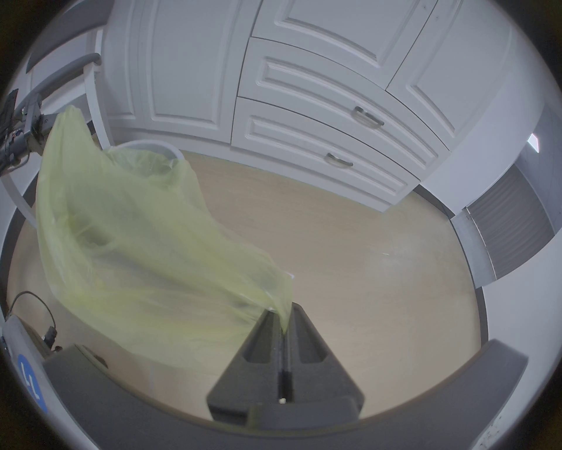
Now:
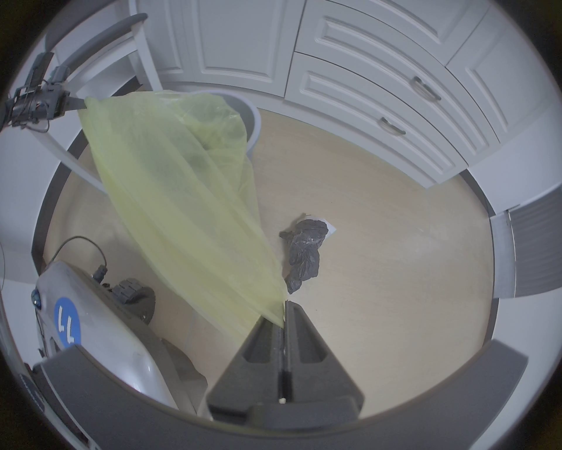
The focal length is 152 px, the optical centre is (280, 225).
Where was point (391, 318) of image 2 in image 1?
[376, 353]
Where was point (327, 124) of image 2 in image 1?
[275, 166]
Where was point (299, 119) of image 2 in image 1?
[248, 164]
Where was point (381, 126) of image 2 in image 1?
[328, 162]
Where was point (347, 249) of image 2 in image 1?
[311, 295]
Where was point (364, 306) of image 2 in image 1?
[343, 351]
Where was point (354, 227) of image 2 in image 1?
[315, 269]
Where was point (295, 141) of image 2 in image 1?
[244, 187]
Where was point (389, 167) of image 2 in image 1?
[343, 199]
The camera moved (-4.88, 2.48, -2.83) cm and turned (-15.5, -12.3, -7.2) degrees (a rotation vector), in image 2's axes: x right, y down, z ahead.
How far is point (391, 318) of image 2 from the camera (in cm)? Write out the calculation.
Same point in image 1: (376, 353)
Lens distortion: too large to triangulate
Depth by eye ≈ 39.7 cm
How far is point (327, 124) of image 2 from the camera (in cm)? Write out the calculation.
Same point in image 1: (275, 166)
Lens distortion: too large to triangulate
Depth by eye ≈ 52.1 cm
